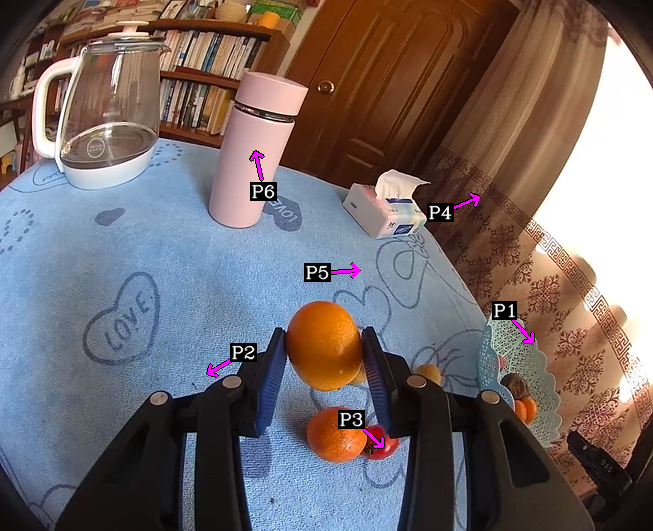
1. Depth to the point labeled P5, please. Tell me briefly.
That's 29.6 cm.
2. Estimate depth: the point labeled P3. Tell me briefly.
13.4 cm from the camera.
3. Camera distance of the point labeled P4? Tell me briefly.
77.5 cm from the camera.
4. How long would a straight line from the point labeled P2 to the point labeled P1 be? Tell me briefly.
Roughly 44.2 cm.
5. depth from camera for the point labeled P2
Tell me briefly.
14.6 cm.
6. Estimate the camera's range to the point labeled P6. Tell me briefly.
Its depth is about 20.7 cm.
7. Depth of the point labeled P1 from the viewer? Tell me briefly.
Estimated at 28.9 cm.
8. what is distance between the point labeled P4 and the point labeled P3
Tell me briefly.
The distance is about 91.7 cm.
